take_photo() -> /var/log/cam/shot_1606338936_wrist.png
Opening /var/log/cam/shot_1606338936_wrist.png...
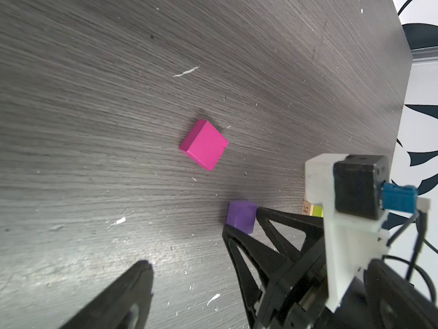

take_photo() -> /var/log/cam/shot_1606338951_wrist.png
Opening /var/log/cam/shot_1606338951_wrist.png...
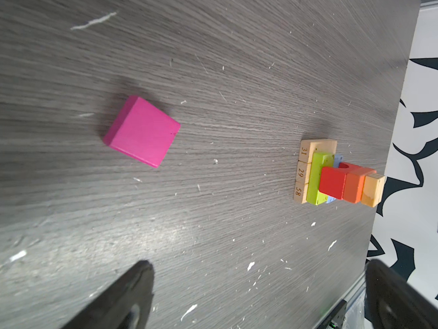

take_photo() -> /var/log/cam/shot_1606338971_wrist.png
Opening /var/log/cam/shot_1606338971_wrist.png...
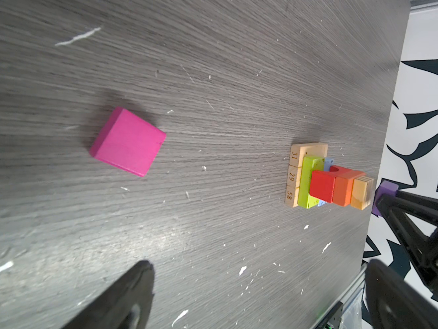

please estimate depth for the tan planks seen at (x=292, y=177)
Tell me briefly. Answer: Roughly 10.6 inches.
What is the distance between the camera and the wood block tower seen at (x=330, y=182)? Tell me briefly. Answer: 9.3 inches or so.
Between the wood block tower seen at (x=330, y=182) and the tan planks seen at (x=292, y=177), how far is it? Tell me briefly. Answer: Roughly 1.8 inches.
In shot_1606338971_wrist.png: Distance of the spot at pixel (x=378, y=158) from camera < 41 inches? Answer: Yes
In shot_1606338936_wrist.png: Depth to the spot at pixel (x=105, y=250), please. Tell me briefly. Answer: The spot at pixel (x=105, y=250) sits about 6.9 inches away.
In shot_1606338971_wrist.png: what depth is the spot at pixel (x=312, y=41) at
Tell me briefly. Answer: I'd say 9.8 inches.
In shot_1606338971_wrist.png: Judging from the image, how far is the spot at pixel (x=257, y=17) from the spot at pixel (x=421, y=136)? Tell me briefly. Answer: I get 24.4 inches.
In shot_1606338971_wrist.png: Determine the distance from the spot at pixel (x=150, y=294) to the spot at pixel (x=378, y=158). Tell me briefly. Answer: roughly 24.4 inches
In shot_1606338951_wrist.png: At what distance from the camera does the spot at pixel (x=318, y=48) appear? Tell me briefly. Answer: Its depth is about 9.5 inches.
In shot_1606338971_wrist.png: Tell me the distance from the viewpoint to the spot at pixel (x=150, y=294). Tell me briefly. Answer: 4.2 inches from the camera.
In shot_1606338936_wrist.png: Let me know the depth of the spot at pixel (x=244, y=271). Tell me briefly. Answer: It's about 7.6 inches away.
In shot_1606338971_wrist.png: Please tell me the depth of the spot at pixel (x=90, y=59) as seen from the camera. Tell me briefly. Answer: Around 5.2 inches.
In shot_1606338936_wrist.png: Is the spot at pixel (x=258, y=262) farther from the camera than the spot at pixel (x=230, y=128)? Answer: No
